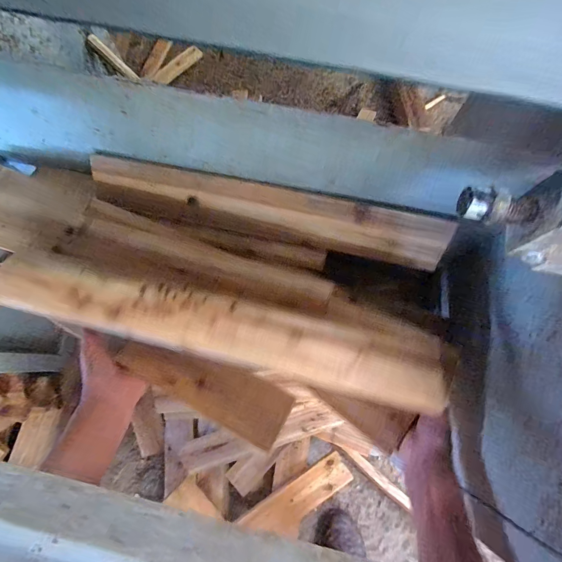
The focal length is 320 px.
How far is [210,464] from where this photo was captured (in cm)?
71.7

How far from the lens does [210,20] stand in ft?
3.29

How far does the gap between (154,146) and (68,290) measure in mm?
210

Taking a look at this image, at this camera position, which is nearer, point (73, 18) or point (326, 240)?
point (326, 240)

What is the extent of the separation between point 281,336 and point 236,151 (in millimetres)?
226

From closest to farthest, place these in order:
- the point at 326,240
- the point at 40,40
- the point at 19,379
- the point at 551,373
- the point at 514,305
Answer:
the point at 551,373 → the point at 514,305 → the point at 326,240 → the point at 40,40 → the point at 19,379

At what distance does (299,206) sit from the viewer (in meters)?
0.43

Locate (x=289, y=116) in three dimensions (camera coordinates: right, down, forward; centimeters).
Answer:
(0.8, -16.0, 31.0)

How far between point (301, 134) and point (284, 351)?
22.5cm

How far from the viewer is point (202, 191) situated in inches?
17.48

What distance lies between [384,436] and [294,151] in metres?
0.35

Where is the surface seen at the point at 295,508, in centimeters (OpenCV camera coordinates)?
(3.2, 50.5, 70.5)

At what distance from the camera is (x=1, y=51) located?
49.3 centimetres

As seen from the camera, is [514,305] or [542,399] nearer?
[542,399]

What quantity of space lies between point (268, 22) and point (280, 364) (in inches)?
54.69

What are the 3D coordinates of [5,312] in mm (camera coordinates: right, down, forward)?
(-485, 55, 560)

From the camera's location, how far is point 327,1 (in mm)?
1227

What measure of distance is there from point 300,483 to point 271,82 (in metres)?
1.23

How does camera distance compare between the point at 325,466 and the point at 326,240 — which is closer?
the point at 326,240

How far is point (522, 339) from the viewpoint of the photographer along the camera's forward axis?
33.1 centimetres

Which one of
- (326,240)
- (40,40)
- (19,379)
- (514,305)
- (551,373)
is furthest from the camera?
(19,379)

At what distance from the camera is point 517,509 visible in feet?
0.94

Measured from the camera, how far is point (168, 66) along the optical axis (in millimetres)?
1029
